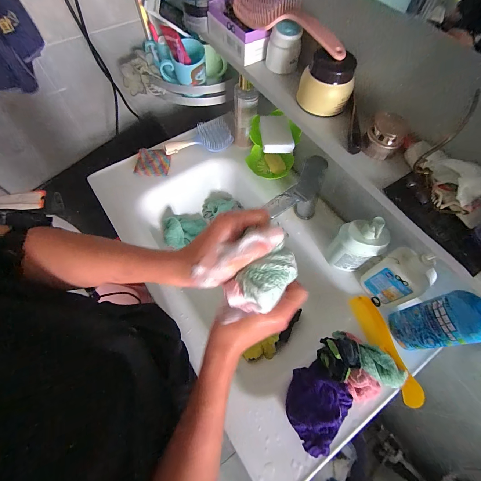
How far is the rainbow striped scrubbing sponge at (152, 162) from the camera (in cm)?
68.3
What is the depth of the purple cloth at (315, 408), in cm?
44.0
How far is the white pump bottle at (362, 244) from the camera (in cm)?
52.2
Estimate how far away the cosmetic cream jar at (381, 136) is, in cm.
36.4
